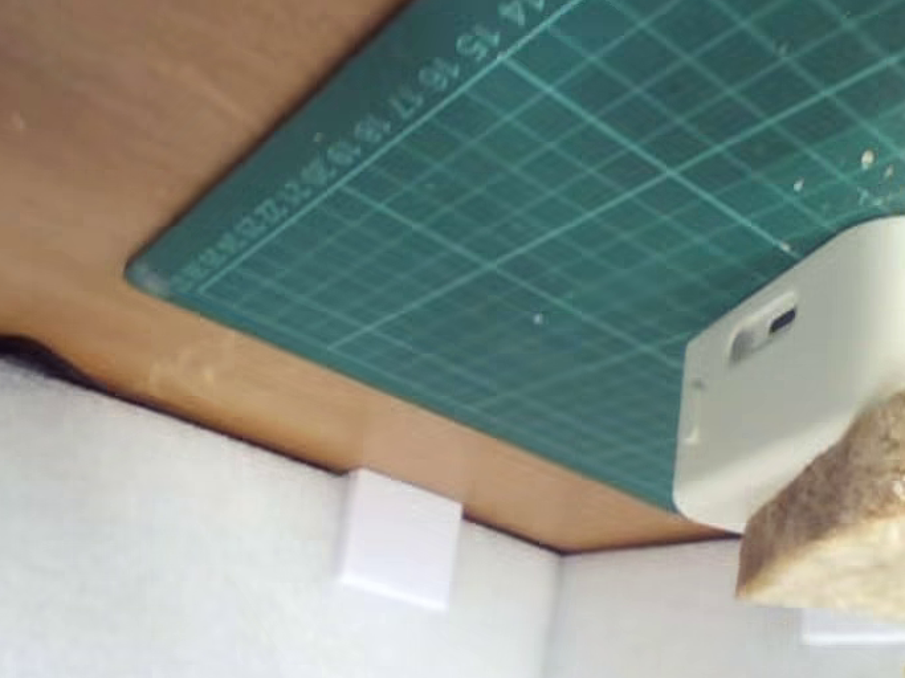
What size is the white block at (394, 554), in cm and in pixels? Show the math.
Actual size ~ 6.9 cm
Endpoints: (388, 598), (406, 483)
Size in the image = sqrt((406 - 388)**2 + (598 - 483)**2) = 116 px
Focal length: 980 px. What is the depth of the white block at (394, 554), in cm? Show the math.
Distance = focal length * actual size / size in the image = 980 * 6.9 / 116 = 58.3 cm
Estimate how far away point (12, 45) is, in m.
0.27
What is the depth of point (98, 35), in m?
0.26
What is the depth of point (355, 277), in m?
0.35
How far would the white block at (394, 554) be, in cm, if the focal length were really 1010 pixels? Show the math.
Distance = focal length * actual size / size in the image = 1010 * 6.9 / 116 = 60.1 cm
